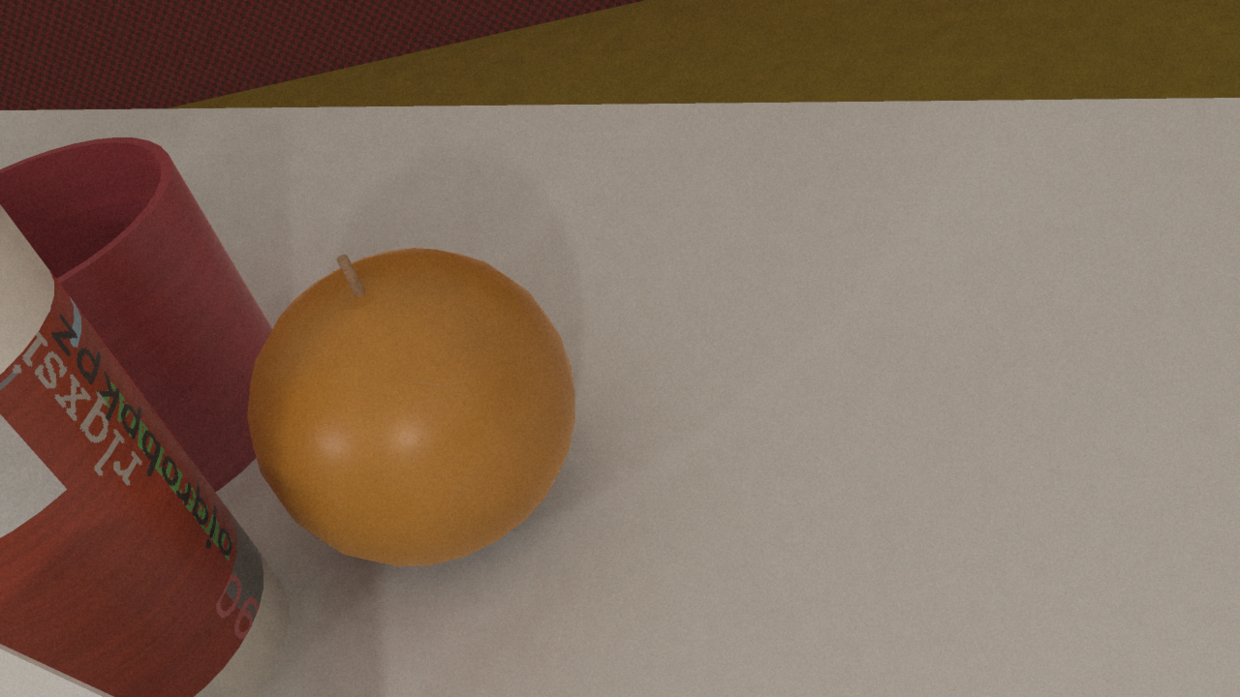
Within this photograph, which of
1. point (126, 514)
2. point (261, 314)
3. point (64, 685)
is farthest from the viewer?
point (261, 314)

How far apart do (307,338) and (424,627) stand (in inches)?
3.02

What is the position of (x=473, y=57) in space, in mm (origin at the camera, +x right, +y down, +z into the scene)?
(-391, -776, 2764)

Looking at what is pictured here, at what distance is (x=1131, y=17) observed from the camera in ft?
7.10

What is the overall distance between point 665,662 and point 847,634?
4.0 centimetres

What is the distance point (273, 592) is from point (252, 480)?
56 mm

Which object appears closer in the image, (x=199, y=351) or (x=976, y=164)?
(x=199, y=351)

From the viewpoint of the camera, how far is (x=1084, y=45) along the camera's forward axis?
2.13 metres

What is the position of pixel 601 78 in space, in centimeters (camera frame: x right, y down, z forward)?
(-4.6, -65.2, 250.5)

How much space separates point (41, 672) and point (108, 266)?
0.13 metres

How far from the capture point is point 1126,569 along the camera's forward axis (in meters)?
0.22

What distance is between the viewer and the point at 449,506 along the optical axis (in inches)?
8.92

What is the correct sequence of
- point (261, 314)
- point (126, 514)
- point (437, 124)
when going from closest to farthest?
point (126, 514) → point (261, 314) → point (437, 124)

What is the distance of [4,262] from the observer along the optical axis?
18.5 cm

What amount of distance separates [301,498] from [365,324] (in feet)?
0.14

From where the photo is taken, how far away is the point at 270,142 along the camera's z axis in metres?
0.47

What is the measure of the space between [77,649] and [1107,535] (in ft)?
0.72

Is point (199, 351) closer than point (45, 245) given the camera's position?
Yes

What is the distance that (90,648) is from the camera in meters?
0.21

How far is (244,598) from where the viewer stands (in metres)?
0.24

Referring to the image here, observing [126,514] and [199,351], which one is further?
[199,351]

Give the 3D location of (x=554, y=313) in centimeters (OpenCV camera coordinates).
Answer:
(-2.1, -1.1, 33.1)

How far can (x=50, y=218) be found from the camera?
0.32 meters
